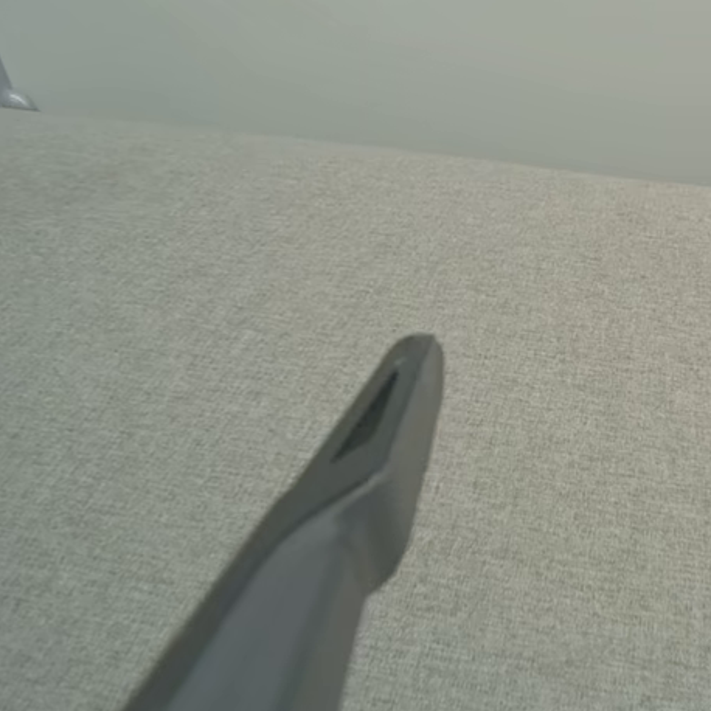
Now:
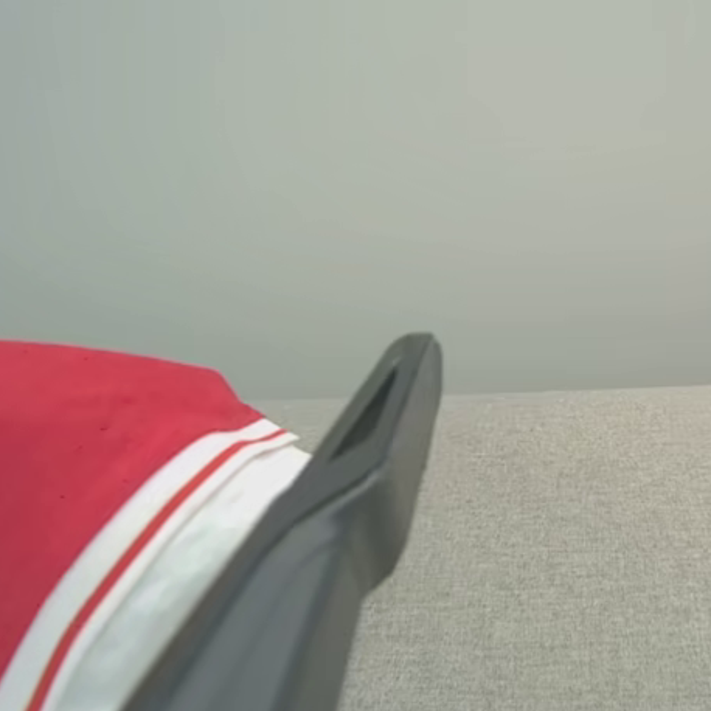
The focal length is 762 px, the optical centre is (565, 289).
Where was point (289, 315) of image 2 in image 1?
[437, 77]
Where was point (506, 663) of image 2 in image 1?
[683, 427]
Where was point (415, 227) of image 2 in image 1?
out of view
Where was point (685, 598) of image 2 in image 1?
out of view
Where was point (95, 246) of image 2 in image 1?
out of view
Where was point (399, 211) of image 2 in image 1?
out of view
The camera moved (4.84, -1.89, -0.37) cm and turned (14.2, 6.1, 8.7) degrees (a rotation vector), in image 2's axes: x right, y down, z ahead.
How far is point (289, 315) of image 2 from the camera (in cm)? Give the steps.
Match in image 1: (437, 77)
Lens distortion: small
Without the rotation = (437, 77) rotated by (-14.2, -6.1, -8.7) degrees = (341, 295)
Shift in x = 341 - 289 = 52 px
Pixels from centre = 341 - 565 = -224 px
Depth = (focal length * move right - pixels from centre * move ahead) / shift = (762 * 4.84 - (-224) * (-0.37)) / 52 = (3688.08 - 82.88) / 52 = 3605.2 / 52 = 69.3 cm
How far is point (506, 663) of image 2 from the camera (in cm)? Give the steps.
Match in image 1: (683, 427)
Lens distortion: small
Without the rotation = (683, 427) rotated by (-14.2, -6.1, -8.7) degrees = (642, 617)
Shift in x = 642 - 506 = 136 px
Pixels from centre = 642 - 565 = 77 px
Depth = (focal length * move right - pixels from centre * move ahead) / shift = (762 * 4.84 - 77 * (-0.37)) / 136 = (3688.08 - (-28.49)) / 136 = 3716.57 / 136 = 27.3 cm
